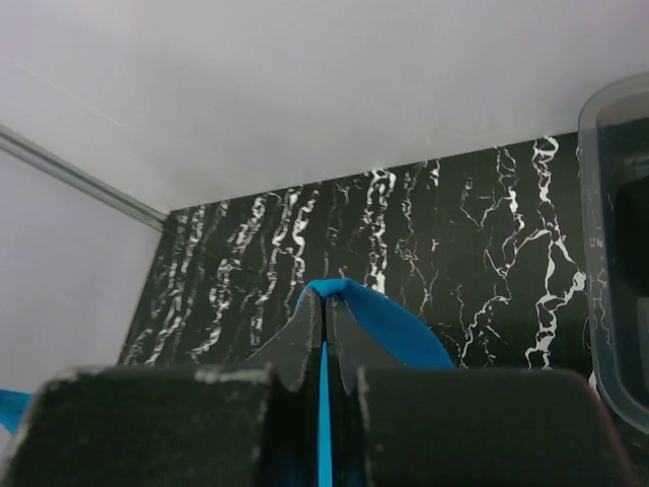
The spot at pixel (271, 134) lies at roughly 0.556 m from the camera.
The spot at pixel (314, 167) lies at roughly 0.618 m from the camera.
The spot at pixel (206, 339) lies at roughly 0.639 m from the camera.
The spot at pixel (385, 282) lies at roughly 0.508 m from the camera.
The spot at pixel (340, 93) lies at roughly 0.463 m from the camera.
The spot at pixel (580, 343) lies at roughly 0.371 m from the camera.
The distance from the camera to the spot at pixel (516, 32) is 0.358 m.
